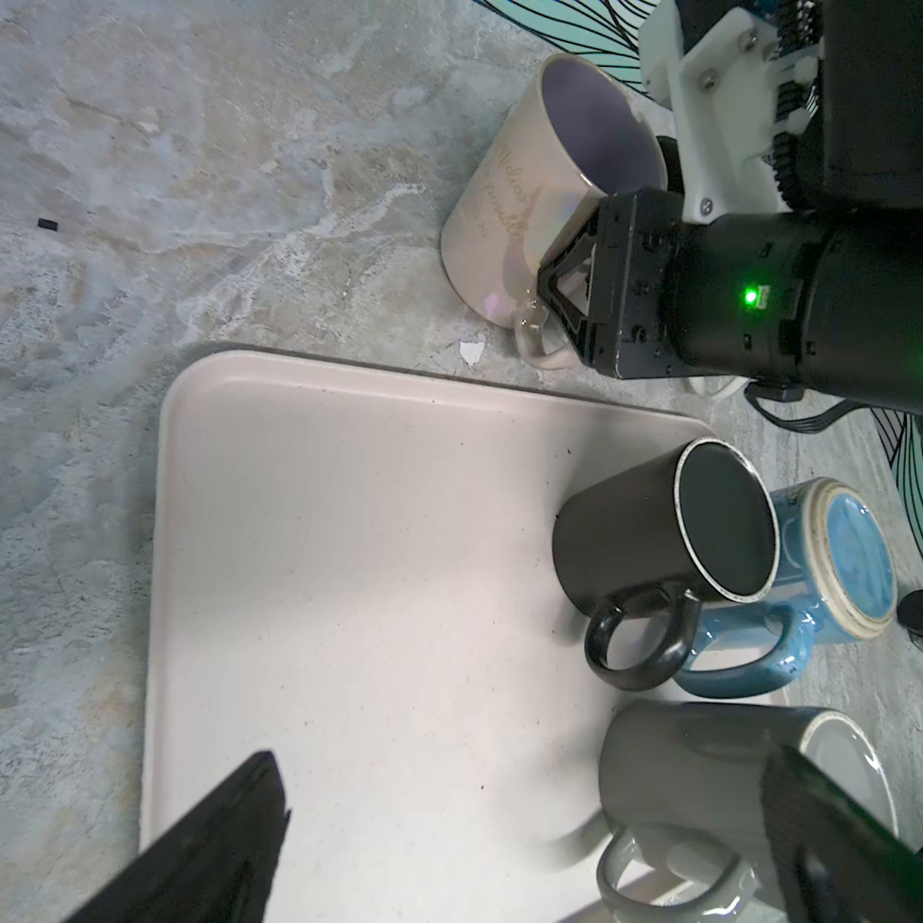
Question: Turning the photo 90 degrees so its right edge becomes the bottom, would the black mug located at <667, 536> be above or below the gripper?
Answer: below

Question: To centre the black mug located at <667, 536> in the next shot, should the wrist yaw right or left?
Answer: right

